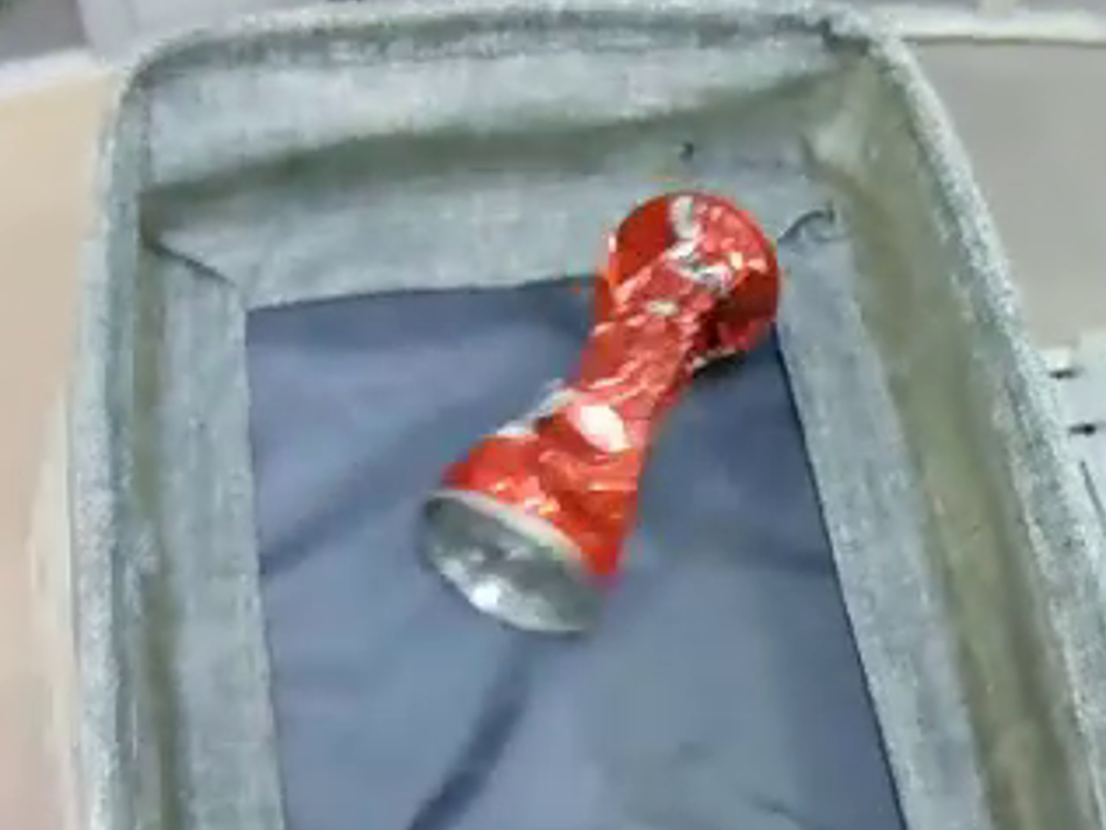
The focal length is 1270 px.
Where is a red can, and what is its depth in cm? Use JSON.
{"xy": [610, 400], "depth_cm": 32.2}
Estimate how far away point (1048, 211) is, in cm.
156.0
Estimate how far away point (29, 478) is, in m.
0.342
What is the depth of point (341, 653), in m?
0.326
